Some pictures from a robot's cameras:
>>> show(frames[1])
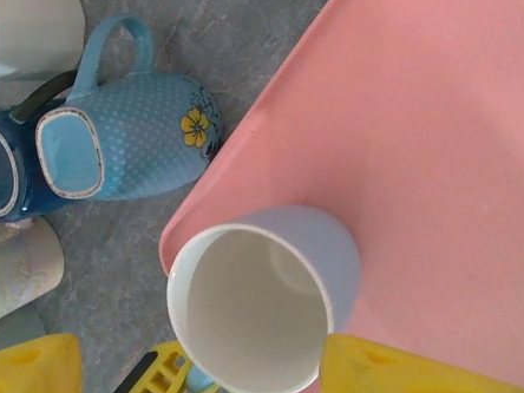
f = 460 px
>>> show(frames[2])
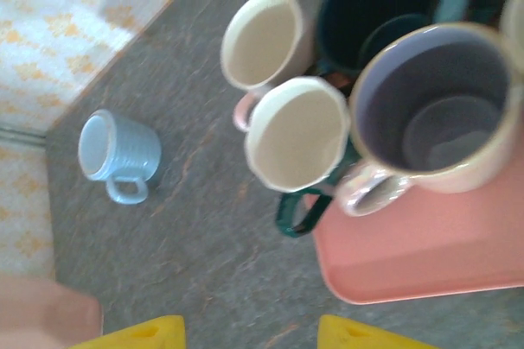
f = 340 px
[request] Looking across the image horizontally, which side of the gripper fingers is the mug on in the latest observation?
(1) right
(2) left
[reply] (2) left
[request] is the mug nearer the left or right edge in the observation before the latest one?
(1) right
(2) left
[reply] (2) left
